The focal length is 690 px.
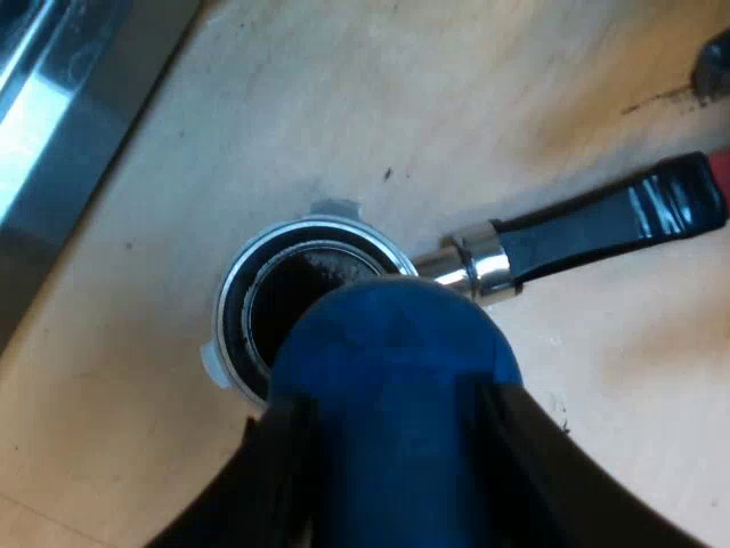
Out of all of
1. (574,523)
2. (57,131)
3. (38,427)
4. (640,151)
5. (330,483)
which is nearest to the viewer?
(574,523)

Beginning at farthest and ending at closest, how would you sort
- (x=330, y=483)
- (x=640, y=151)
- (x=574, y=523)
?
1. (x=640, y=151)
2. (x=330, y=483)
3. (x=574, y=523)

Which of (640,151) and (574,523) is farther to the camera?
(640,151)

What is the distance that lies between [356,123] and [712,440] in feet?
0.533

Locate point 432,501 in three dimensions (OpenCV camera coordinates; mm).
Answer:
(8, 28, 93)

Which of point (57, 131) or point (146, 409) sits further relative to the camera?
point (146, 409)

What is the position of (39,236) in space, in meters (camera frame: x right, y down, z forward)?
(-0.090, -0.015, 0.188)

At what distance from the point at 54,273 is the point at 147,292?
1.17 inches

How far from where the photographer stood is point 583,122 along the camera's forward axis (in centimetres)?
24.4

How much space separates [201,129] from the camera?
0.231 meters

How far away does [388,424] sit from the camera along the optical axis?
10.3cm

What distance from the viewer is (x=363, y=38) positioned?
0.784ft

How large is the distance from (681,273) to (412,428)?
17.5cm

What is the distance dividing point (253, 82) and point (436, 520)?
18.1 centimetres

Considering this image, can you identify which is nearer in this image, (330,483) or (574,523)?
(574,523)

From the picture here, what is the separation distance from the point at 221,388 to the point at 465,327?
4.76 inches

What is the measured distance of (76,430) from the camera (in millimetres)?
220

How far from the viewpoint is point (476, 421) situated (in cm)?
10.9

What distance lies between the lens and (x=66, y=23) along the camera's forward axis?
17.6cm

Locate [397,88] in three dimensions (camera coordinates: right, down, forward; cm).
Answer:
(0.8, -7.0, 23.9)

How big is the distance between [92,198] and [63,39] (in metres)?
0.061

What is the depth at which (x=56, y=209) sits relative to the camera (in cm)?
19.0

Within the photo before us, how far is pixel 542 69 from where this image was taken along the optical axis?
0.244 m
